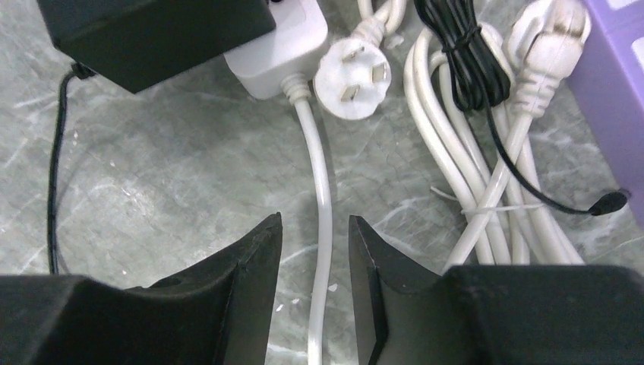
<question>To swap the purple socket strip at pixel column 607, row 79 and the white power strip at pixel column 280, row 55, which way should someone at the camera slide the purple socket strip at pixel column 607, row 79, left or right? Format: JSON</question>
<answer>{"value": "left"}</answer>
<question>If a laser dot intended for the white power strip at pixel column 280, row 55 fell on the purple socket strip at pixel column 607, row 79, would the dot be off to the left or right of where it should be? Format: JSON</question>
<answer>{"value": "right"}</answer>
